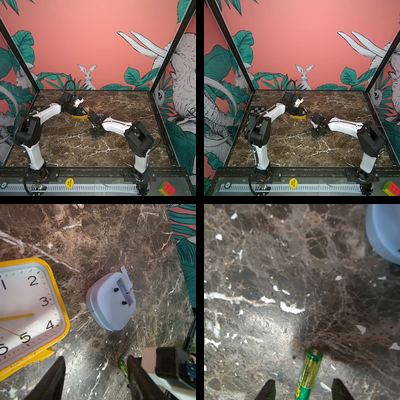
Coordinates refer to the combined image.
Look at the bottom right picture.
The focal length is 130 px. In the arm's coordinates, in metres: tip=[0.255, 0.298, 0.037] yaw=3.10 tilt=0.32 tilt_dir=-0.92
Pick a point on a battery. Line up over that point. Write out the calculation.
Battery: at (308, 375)
Going straight down, the gripper lands at: (306, 373)
Error right in the picture ≈ 0.001 m
Error up in the picture ≈ -0.002 m
Picture right, in the arm's axes = (cos(yaw), sin(yaw)) = (cos(3.10), sin(3.10)) = (-0.999, 0.042)
Picture up, in the arm's axes = (-sin(yaw), cos(yaw)) = (-0.042, -0.999)
Move = error right × picture right + error up × picture up = 0.001 × (-0.999, 0.042) + (-0.002) × (-0.042, -0.999) = (-0.001, 0.002) m
Goal = tip + move = (0.255, 0.298) + (-0.001, 0.002) = (0.254, 0.300) m
Distance to move = √((-0.001)² + 0.002²) = 0.002 m
Lined up before the move (within 0.02 m)? 0.002 < 0.02, so yes
